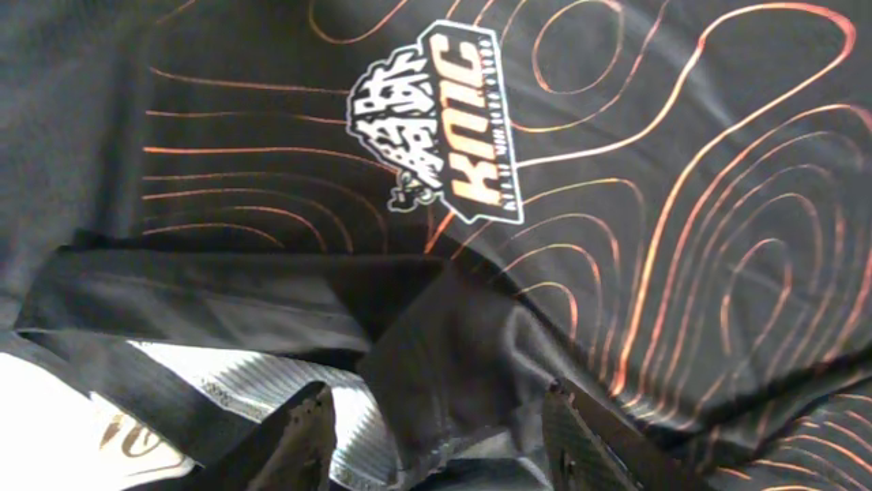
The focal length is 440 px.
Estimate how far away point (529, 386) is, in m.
0.156
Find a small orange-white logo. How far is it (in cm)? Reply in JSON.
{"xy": [436, 123], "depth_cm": 15.7}
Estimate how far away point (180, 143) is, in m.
0.138
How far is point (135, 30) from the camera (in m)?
0.135
